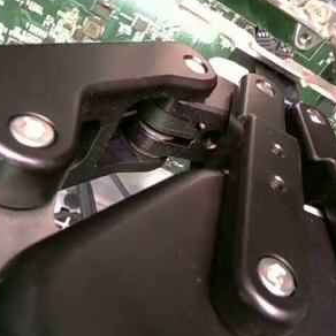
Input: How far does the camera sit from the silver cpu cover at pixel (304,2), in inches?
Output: The silver cpu cover at pixel (304,2) sits about 7 inches away.
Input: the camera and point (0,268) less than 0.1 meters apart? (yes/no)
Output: Yes
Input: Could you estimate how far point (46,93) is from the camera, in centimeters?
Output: It's 9 centimeters away.
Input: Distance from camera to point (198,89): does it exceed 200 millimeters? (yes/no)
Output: No
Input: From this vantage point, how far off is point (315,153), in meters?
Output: 0.11 meters, roughly.
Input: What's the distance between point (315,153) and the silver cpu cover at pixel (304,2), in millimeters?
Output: Roughly 84 millimeters in a straight line.
